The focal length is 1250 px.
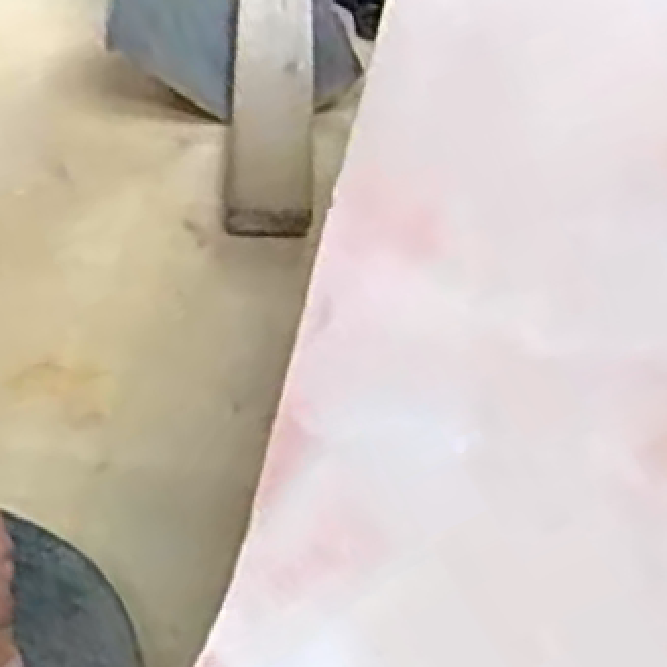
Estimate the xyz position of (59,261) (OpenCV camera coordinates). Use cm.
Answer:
(-12.0, -3.2, 54.8)

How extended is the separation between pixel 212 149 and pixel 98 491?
0.642 feet

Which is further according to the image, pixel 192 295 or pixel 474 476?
pixel 192 295

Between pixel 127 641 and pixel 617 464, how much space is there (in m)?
0.171

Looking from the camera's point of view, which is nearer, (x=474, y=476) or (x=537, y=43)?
(x=474, y=476)

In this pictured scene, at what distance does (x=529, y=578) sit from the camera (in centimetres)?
29.8

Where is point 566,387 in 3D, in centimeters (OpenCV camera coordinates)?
(6.2, 1.5, 33.8)

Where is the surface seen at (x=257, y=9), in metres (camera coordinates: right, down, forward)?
(-0.040, -0.167, 0.655)

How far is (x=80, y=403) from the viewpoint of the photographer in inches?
19.50

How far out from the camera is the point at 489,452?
0.323m

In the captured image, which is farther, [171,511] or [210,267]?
[210,267]

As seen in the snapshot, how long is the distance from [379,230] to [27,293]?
0.710 ft

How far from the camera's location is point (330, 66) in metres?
0.631

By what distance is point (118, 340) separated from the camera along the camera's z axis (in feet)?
1.705

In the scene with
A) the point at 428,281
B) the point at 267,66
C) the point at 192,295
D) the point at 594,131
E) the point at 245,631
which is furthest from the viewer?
the point at 267,66

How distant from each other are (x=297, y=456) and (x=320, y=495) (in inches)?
0.53

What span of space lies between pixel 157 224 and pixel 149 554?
172mm

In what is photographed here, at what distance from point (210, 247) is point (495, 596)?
0.969 feet

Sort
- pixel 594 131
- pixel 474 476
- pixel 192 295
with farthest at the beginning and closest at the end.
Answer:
pixel 192 295 → pixel 594 131 → pixel 474 476

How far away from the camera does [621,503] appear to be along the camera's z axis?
0.312 m

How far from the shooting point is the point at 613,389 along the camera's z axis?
0.336 m

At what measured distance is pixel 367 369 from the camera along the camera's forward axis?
338mm

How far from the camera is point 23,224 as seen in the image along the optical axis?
0.560 metres
